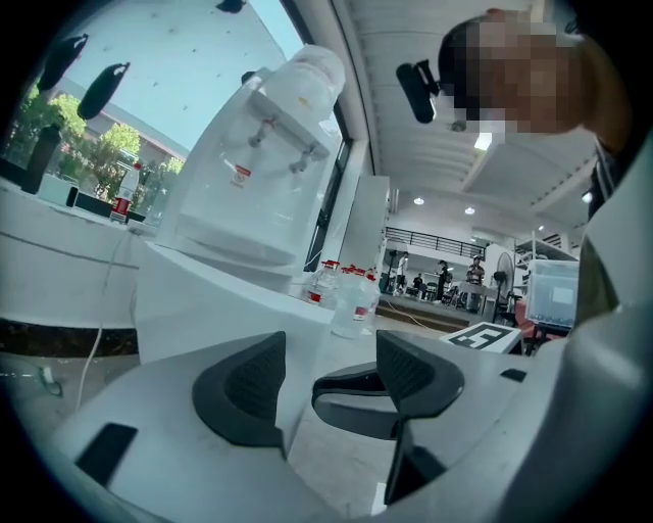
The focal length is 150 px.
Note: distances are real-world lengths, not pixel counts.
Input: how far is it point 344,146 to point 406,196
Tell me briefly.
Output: approx 5.2 metres
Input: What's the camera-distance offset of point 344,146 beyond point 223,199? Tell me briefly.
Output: By about 1.9 metres.
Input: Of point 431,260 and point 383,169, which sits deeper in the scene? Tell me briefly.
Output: Looks like point 431,260.
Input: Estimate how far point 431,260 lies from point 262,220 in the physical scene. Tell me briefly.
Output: Somewhere around 9.2 metres.
